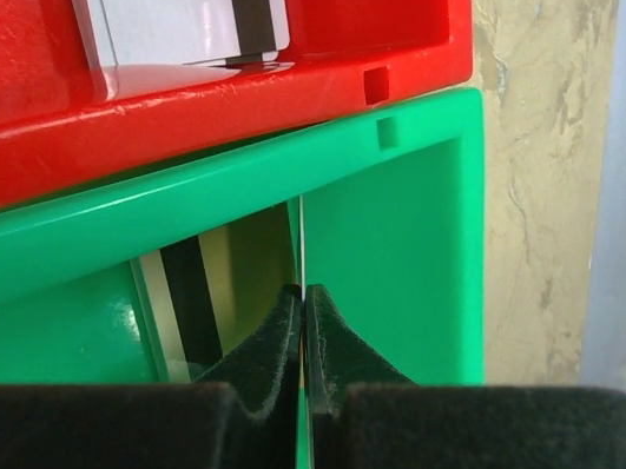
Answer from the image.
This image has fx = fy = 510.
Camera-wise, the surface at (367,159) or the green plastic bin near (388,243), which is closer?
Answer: The surface at (367,159).
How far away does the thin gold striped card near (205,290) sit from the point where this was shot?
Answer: 16.4 cm.
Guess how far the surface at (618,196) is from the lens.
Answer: 38.7 cm.
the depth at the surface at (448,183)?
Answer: 12.6 cm.
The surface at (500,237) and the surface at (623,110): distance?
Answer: 16.6 cm.
